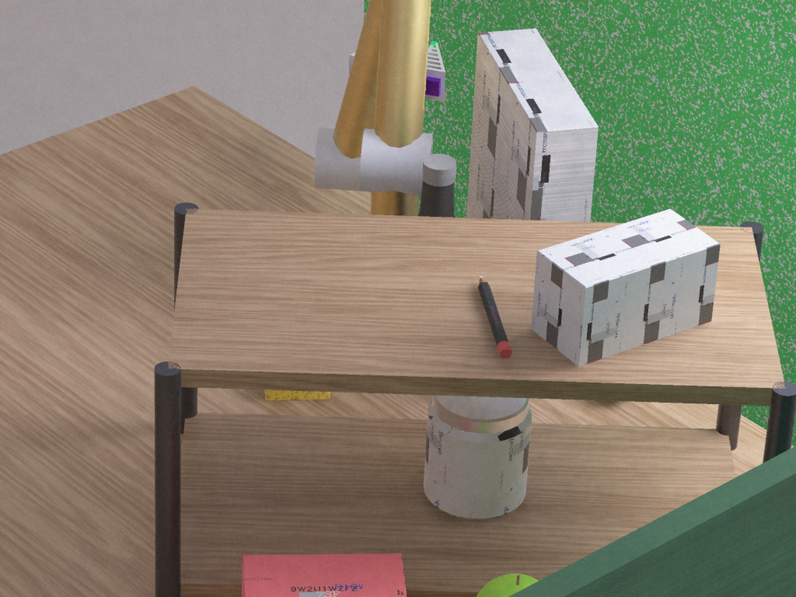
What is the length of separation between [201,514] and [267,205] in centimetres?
56.7

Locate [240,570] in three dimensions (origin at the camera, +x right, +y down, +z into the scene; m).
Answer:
(-0.132, 0.228, 2.451)

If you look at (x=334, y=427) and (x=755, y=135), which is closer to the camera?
(x=334, y=427)

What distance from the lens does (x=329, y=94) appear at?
499.0 centimetres

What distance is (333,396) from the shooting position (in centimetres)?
271.2

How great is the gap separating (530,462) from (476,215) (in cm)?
30.0

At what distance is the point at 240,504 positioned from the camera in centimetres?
253.1

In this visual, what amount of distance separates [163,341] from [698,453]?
527 millimetres

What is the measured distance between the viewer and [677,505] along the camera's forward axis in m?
2.556

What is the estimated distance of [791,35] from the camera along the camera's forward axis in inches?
112.81

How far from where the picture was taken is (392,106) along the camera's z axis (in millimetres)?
2685

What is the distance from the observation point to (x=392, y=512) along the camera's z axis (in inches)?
99.60

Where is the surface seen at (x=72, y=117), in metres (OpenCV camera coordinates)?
(-0.545, -0.303, 4.882)

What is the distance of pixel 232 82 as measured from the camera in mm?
5014

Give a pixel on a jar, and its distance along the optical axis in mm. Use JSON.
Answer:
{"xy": [477, 455], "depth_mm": 2482}

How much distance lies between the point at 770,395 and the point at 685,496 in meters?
0.256

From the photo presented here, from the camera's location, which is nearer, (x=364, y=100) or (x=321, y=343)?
(x=321, y=343)
